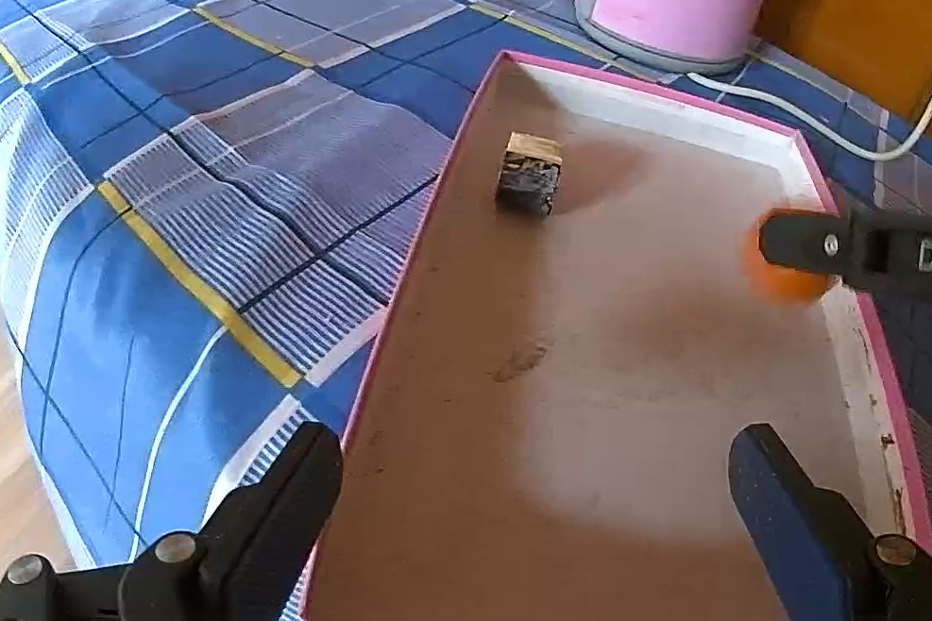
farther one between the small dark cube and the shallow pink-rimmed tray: the small dark cube
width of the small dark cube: 2.4 cm
